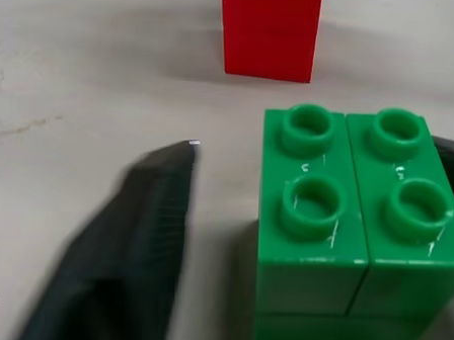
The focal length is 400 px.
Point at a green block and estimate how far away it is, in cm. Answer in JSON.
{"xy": [313, 256], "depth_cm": 6.0}
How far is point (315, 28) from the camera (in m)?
0.126
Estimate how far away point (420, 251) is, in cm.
6.1
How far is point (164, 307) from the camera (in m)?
0.073
